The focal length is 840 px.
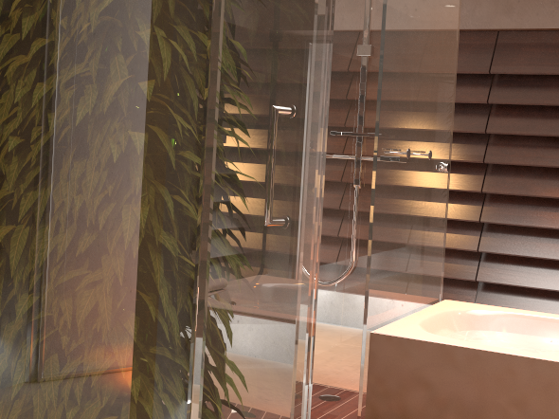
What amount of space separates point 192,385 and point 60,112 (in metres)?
0.46

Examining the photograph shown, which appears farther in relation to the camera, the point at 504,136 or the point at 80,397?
the point at 504,136

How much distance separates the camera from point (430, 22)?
11.2ft

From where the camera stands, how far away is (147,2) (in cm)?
121

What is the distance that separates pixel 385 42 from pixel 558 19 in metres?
2.53

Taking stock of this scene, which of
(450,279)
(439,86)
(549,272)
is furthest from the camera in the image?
(450,279)

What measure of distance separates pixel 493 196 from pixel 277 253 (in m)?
4.22

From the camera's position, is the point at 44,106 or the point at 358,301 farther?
the point at 358,301

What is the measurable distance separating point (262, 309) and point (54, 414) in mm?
352

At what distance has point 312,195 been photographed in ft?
4.70

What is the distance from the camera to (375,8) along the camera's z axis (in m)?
3.96

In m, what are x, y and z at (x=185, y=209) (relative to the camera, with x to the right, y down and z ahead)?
(-0.13, 0.00, 1.19)

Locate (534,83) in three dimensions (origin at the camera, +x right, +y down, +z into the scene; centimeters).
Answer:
(160, -79, 515)

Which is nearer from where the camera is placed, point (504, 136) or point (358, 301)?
point (358, 301)

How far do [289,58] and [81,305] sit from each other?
49cm

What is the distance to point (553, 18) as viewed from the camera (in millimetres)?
5089

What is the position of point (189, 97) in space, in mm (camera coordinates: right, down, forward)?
(-124, -157, 1176)

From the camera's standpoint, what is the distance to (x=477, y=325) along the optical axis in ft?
11.9

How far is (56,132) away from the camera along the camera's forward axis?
1.30 meters

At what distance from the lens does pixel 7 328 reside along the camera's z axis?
136 cm

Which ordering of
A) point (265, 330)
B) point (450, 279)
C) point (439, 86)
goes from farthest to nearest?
point (450, 279), point (439, 86), point (265, 330)

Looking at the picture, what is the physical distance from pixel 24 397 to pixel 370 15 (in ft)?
9.81

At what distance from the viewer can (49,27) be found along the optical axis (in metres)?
1.30
